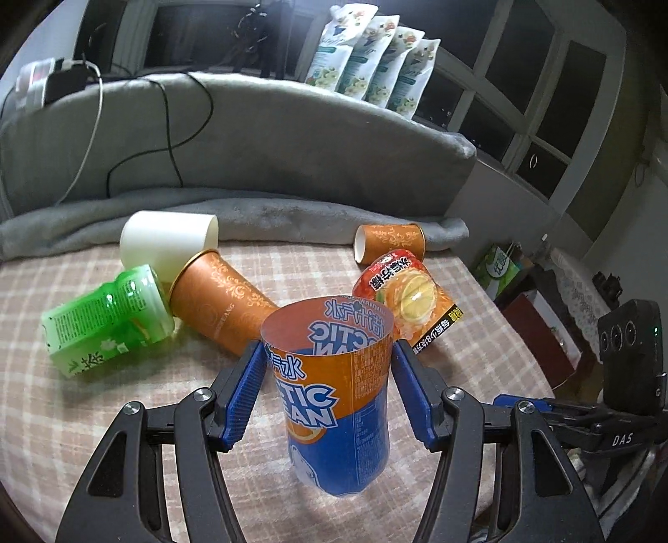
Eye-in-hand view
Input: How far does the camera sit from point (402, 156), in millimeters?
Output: 351 millimeters
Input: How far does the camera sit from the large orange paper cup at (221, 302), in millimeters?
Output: 177 millimeters
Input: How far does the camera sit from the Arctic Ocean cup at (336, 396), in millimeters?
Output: 96 millimeters
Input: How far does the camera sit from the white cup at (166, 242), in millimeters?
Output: 190 millimeters
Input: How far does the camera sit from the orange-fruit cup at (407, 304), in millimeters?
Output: 220 millimeters
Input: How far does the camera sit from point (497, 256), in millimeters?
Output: 618 millimeters
